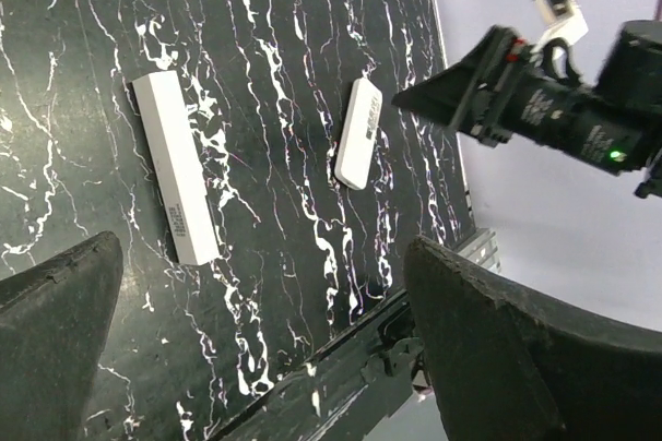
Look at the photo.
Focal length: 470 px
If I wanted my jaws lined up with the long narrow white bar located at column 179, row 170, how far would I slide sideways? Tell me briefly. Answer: About 6.5 cm left.
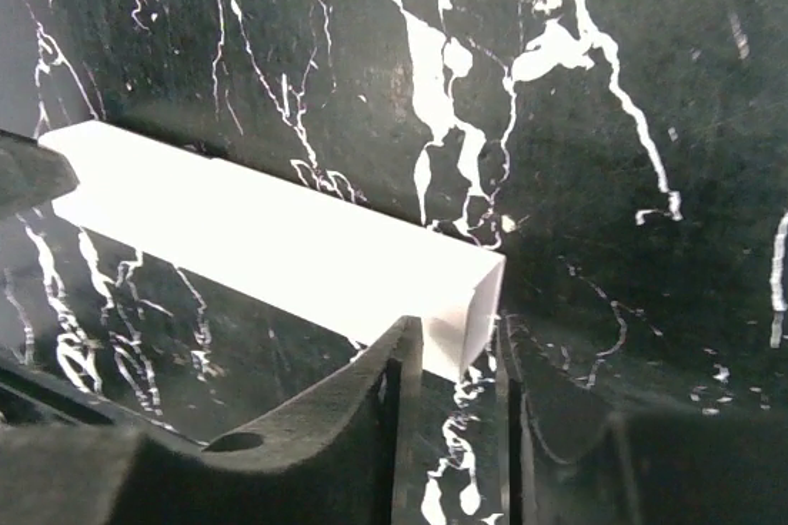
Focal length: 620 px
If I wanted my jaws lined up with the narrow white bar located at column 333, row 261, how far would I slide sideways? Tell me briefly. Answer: About 3.2 cm left.
